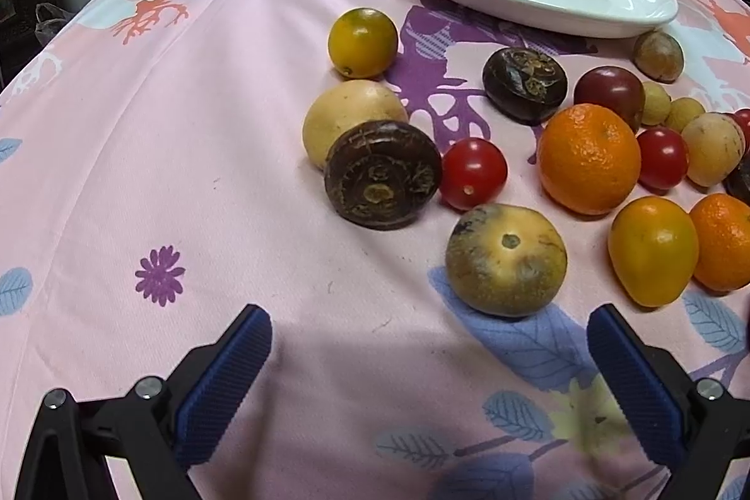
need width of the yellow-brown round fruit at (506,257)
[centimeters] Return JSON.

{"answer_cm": 4.0}

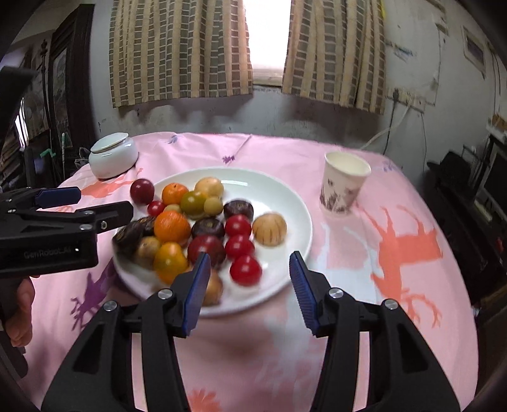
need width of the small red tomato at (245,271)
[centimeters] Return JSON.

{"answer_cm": 3.1}

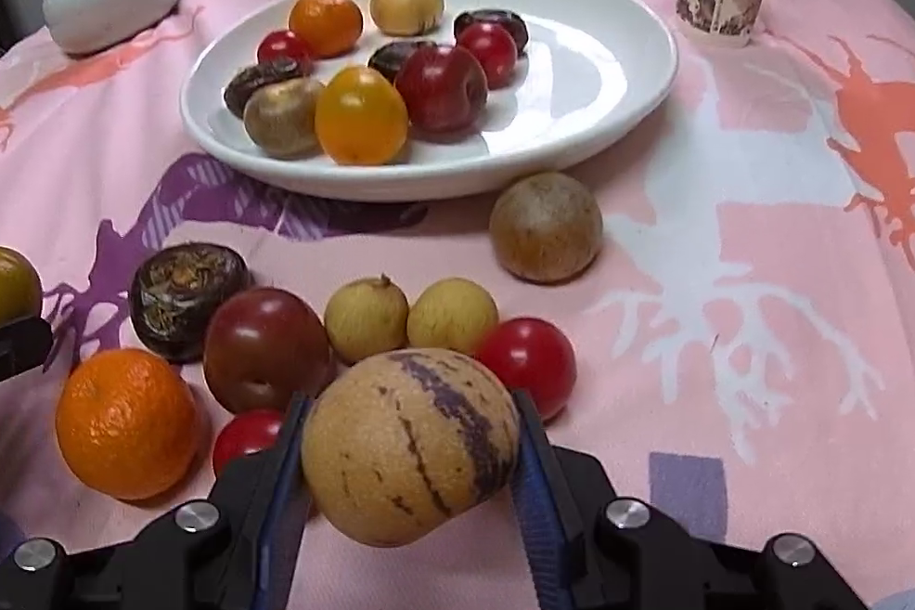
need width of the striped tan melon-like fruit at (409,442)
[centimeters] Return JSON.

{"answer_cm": 3.8}

